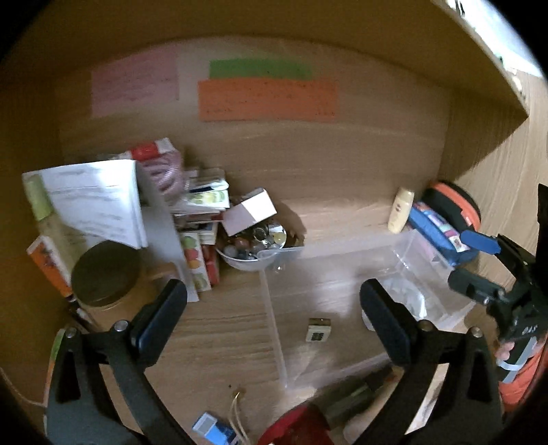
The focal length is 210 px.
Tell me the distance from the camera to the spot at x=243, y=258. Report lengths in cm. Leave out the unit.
27.6
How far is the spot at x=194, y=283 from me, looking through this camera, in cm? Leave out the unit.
26.2
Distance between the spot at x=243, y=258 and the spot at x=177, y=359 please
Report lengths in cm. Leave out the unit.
15.9
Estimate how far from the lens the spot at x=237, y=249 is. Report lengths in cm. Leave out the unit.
27.8
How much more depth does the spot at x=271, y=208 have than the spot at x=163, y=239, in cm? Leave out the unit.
7.6
